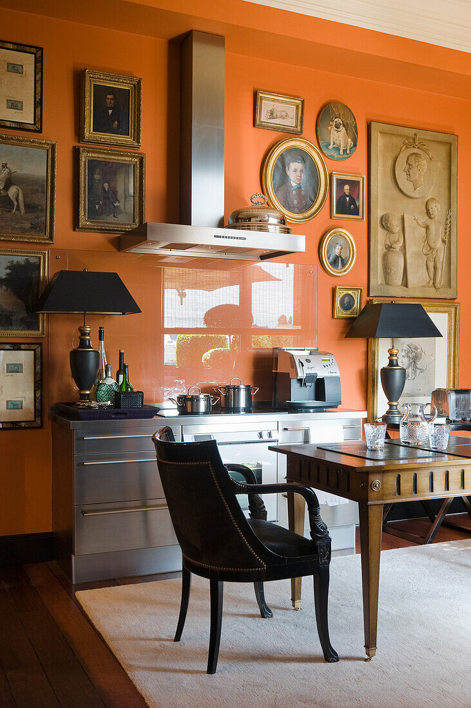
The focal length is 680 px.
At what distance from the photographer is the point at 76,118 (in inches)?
171

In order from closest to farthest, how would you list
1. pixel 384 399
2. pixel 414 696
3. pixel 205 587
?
pixel 414 696 < pixel 205 587 < pixel 384 399

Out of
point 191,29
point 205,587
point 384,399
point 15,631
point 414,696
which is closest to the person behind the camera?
point 414,696

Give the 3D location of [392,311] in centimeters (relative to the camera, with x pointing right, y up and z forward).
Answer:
(113, 30, 491)

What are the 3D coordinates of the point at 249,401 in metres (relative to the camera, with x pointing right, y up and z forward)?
(0.09, -0.31, 4.42)

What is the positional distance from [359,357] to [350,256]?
0.78 meters

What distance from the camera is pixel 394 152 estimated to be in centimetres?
540

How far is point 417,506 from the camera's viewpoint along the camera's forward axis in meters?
5.42

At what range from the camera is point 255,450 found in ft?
13.9

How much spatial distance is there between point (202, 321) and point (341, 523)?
1628 millimetres

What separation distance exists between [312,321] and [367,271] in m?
0.65

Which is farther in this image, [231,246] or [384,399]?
[384,399]

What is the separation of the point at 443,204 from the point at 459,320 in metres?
0.96

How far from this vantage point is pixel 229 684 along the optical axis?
8.61ft

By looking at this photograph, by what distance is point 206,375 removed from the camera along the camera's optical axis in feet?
15.4

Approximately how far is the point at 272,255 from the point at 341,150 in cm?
112

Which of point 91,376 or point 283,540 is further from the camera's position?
point 91,376

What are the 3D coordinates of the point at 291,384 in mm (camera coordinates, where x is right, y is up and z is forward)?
(372, -203, 4535)

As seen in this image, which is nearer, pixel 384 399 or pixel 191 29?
pixel 191 29

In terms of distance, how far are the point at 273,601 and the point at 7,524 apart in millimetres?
1727

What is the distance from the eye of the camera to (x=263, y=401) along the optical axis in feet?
15.9

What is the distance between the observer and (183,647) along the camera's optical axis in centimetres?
295

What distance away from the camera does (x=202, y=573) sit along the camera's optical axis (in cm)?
274
